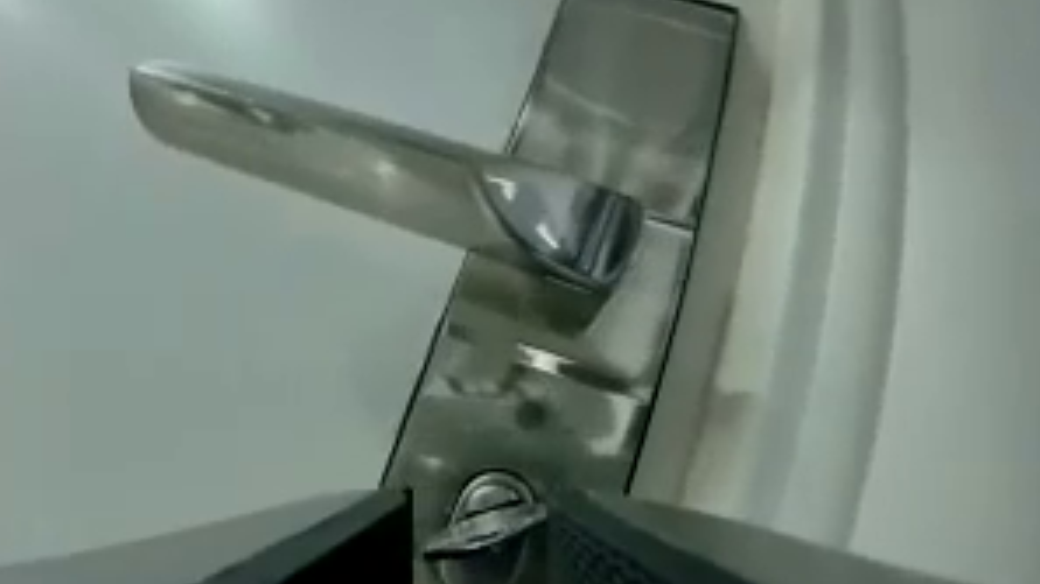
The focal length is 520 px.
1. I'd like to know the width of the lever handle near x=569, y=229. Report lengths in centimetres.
1.9 cm
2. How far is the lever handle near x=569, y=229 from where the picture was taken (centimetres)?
10.1 cm
